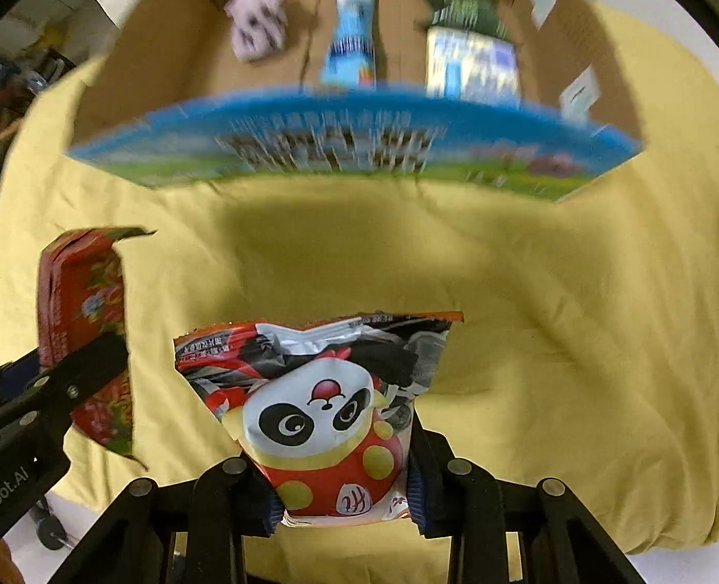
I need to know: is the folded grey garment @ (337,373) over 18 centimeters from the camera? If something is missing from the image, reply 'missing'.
missing
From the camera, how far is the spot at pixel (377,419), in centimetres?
8.2 centimeters.
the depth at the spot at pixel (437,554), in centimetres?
21.7 centimeters.
